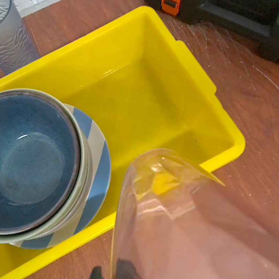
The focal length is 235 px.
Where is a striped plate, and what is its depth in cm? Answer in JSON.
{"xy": [96, 185], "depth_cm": 28.5}
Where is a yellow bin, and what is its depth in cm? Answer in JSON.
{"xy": [129, 69], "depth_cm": 43.5}
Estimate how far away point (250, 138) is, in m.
0.382
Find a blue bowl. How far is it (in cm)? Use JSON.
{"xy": [9, 160], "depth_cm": 29.9}
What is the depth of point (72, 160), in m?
0.258
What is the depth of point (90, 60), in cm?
39.1
